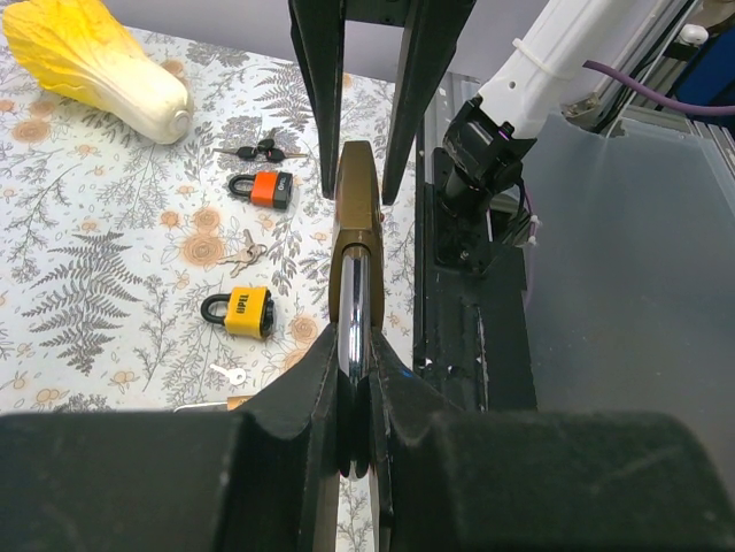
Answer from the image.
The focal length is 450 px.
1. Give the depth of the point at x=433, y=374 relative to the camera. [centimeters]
46 cm, roughly.
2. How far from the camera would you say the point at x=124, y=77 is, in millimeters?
It's about 496 mm away.
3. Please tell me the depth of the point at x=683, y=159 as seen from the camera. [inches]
It's about 30 in away.
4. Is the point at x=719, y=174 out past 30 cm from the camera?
Yes.
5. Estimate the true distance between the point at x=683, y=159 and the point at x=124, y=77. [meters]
Best guess: 0.85 m.
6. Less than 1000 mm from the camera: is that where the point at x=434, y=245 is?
Yes.
